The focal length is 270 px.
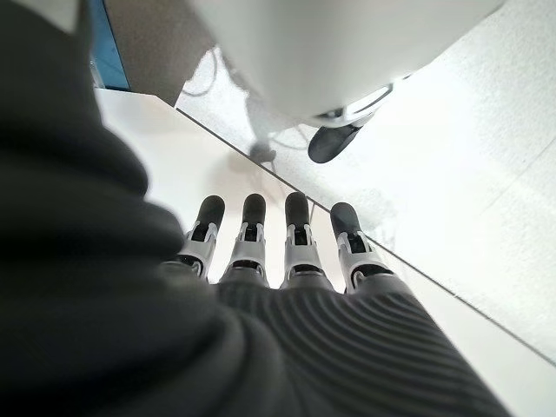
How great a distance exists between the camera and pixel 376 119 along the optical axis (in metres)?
0.527

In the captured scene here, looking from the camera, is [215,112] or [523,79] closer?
[523,79]

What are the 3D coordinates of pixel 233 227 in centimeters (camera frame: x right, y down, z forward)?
(-3.5, 4.6, 36.0)

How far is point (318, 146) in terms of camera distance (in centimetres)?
54.5

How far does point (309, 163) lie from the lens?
23.36 inches

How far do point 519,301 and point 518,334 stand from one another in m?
0.070

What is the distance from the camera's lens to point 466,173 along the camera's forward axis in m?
0.514

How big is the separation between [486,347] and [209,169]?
55.2cm

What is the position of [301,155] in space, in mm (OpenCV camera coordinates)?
(88, -78, 593)

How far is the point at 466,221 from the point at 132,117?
25.01 inches

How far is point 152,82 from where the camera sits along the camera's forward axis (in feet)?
2.037

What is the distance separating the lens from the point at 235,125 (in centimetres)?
60.8

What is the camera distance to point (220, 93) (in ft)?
1.943

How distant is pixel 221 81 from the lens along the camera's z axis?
582mm

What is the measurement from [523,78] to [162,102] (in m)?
0.644

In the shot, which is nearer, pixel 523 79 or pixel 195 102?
pixel 523 79

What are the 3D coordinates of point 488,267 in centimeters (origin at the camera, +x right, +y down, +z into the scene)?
(44.2, 14.6, 55.0)

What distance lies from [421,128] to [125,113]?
514 millimetres

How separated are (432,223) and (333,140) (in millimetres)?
261

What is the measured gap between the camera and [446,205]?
542mm
